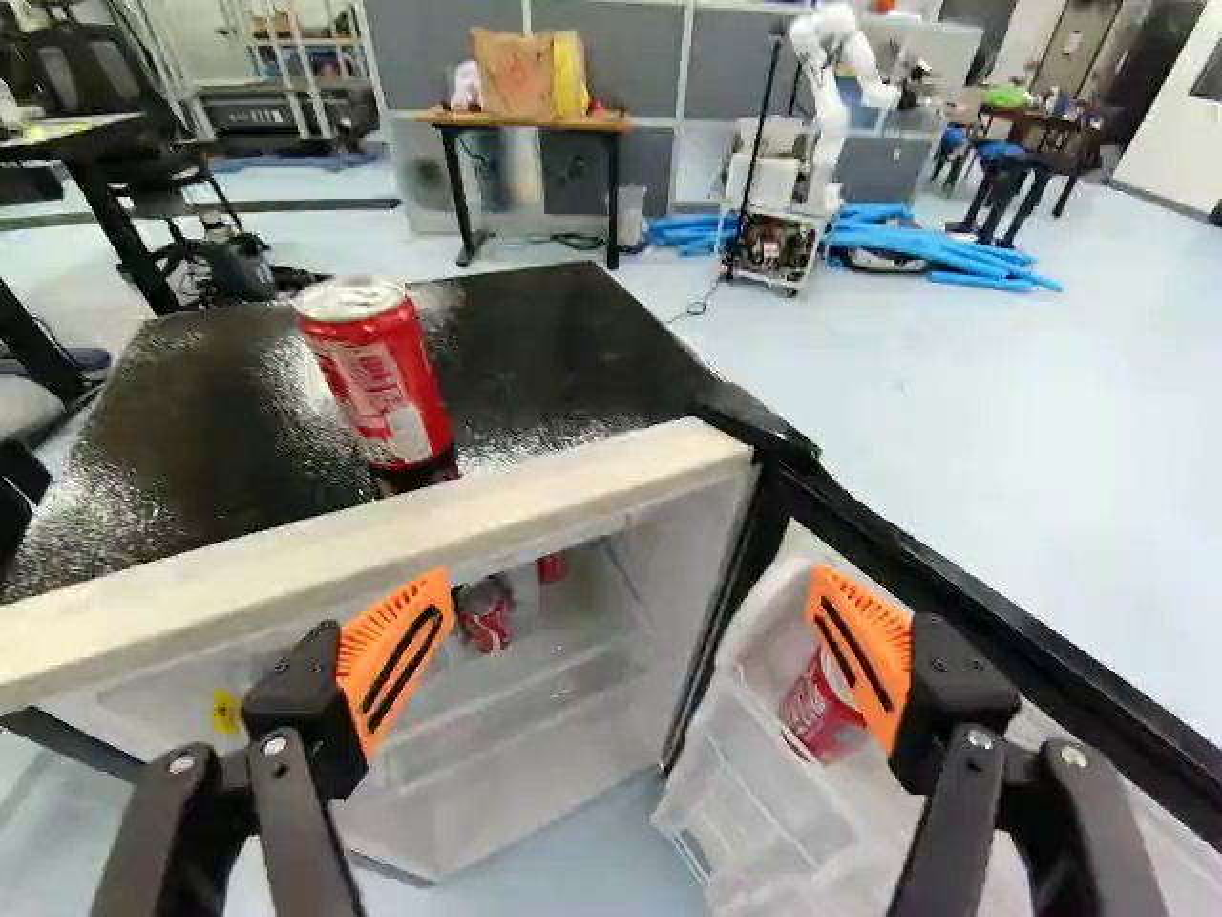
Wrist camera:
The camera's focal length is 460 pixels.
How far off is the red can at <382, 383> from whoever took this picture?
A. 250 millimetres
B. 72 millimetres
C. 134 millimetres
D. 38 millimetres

A.

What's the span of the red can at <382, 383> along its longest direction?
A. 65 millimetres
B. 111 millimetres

B.

